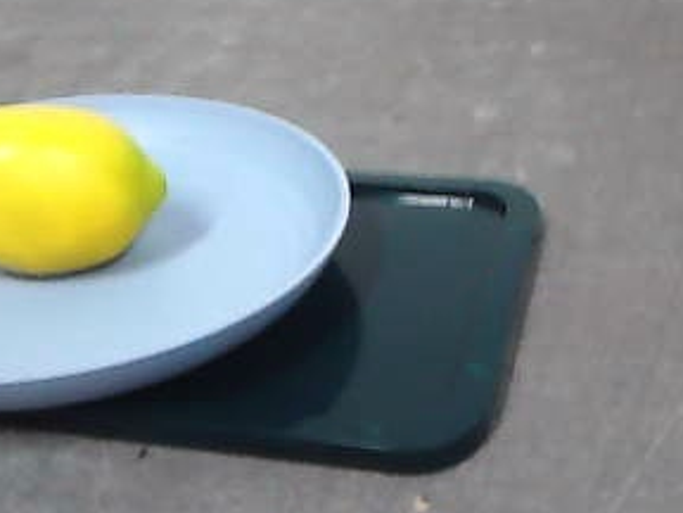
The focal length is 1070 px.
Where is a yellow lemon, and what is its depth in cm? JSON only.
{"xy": [39, 188], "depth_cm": 34.1}
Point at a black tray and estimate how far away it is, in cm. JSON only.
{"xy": [383, 374], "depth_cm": 33.0}
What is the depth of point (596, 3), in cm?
60.6
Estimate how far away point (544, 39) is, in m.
0.567
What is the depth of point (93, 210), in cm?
34.8
